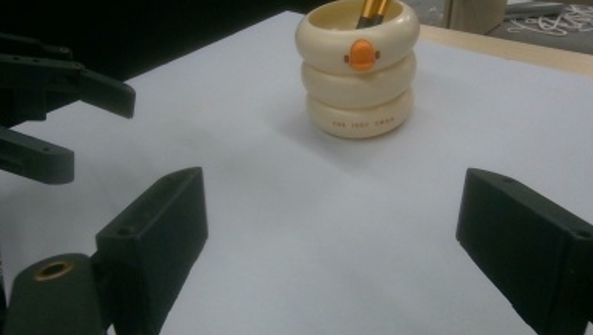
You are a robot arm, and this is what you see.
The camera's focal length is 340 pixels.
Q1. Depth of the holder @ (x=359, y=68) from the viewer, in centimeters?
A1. approximately 25 cm

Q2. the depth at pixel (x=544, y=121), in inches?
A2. approximately 11 in

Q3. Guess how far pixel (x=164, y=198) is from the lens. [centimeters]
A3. approximately 8 cm

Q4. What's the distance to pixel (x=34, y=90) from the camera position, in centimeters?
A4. approximately 23 cm

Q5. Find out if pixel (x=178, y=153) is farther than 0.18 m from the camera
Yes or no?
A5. yes

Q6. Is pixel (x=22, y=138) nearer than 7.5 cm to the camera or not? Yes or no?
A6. no

